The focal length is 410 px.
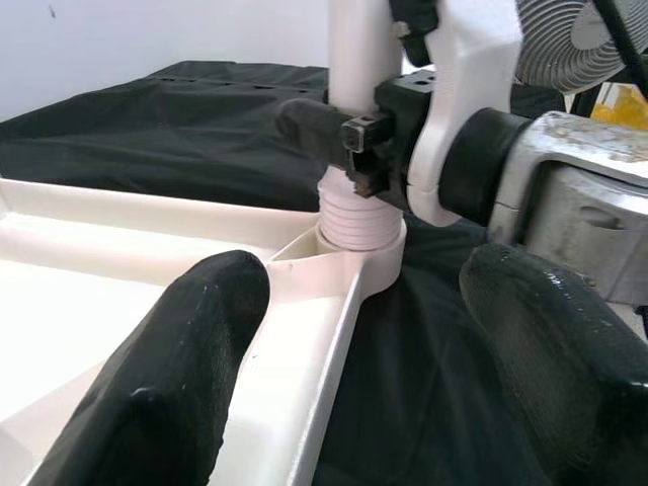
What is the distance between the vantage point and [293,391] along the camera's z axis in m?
0.191

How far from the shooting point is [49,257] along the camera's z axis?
0.286 metres

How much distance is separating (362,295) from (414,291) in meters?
0.032

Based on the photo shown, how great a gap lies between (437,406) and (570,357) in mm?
141

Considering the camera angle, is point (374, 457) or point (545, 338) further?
point (374, 457)

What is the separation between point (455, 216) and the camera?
0.176 metres

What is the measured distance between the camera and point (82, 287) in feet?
0.883

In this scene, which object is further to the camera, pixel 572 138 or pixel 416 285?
pixel 416 285

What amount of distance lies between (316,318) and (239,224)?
10.2 centimetres

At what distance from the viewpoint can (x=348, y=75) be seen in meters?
0.183

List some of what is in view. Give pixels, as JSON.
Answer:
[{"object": "table", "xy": [334, 334]}]

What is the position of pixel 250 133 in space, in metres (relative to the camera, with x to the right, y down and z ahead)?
(-0.081, -0.115, 0.441)

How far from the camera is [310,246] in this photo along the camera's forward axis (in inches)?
10.34

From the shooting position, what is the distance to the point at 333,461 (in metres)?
0.175

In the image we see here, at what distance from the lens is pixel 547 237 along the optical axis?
0.440 ft

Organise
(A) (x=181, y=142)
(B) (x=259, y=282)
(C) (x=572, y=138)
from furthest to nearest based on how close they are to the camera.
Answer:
1. (A) (x=181, y=142)
2. (C) (x=572, y=138)
3. (B) (x=259, y=282)

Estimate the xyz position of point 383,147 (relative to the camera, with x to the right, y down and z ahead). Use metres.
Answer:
(0.024, -0.040, 0.177)

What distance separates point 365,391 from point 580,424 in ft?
0.479
